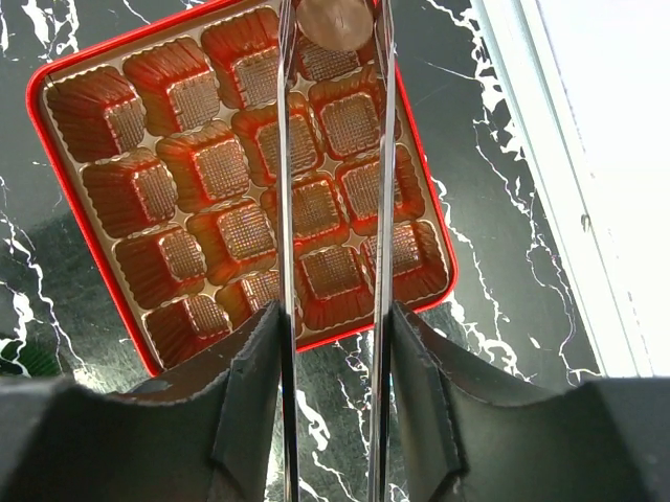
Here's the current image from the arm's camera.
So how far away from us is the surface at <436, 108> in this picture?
around 26.1 cm
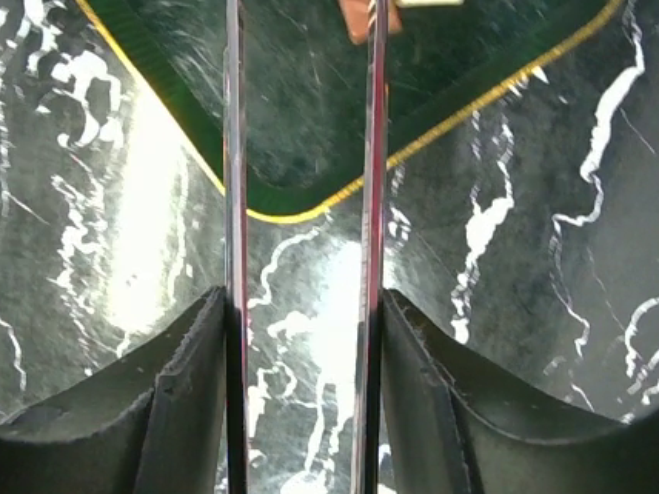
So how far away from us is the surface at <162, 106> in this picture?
around 24.5 cm
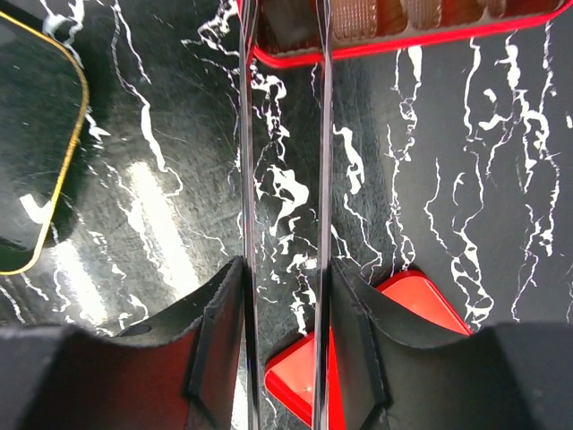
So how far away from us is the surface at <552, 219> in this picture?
around 29.8 cm
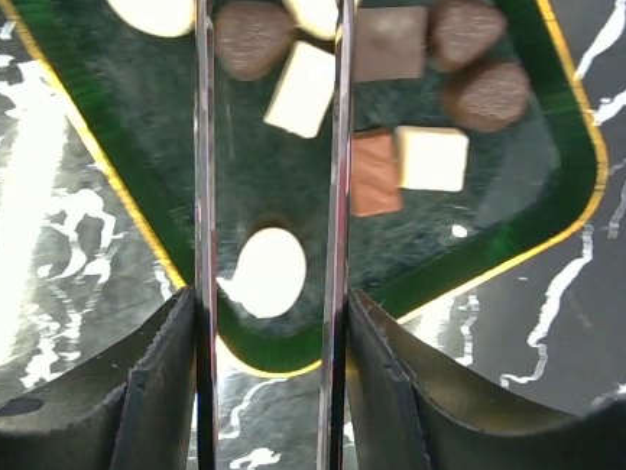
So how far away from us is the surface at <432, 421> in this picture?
around 6.7 cm
